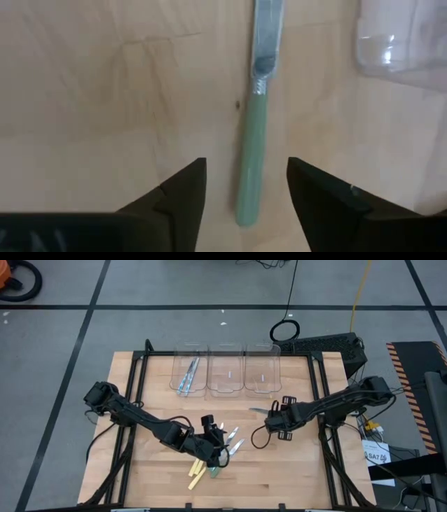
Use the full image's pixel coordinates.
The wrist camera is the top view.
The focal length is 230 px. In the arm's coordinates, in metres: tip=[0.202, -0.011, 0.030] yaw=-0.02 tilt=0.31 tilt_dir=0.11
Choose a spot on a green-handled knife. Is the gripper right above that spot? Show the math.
Green-handled knife: pixel (252, 150)
Spot straight below the gripper: (222, 134)
Gap right in the picture: about 0.022 m
Gap up in the picture: about -0.015 m
Picture right, in the arm's axes = (cos(yaw), sin(yaw)) = (cos(-0.02), sin(-0.02)) = (1.000, -0.020)
Picture up, in the arm's axes = (-sin(yaw), cos(yaw)) = (0.020, 1.000)
Move = gap right * picture right + gap up * picture up = 0.022 * (1.000, -0.020) + (-0.015) * (0.020, 1.000) = (0.022, -0.015) m
Target = tip + move = (0.202, -0.011) + (0.022, -0.015) = (0.224, -0.026) m
Length of the move = sqrt(0.022^2 + (-0.015)^2) = 0.027 m
Lined up (within 0.02 m)? 0.027 >= 0.02, so no
